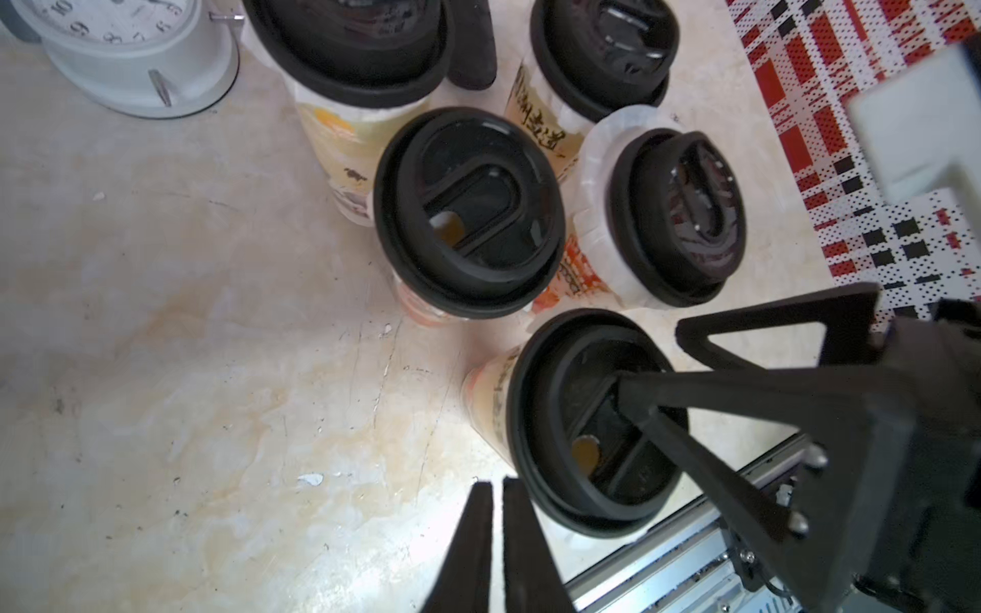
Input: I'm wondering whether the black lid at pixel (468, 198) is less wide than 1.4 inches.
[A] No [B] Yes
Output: [A]
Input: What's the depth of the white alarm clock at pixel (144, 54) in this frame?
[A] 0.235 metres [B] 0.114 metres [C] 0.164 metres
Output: [A]
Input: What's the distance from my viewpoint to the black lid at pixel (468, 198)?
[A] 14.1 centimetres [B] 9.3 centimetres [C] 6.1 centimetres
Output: [A]
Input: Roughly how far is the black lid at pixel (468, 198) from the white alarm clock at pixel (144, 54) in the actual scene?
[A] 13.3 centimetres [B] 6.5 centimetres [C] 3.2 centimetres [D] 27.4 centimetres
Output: [D]
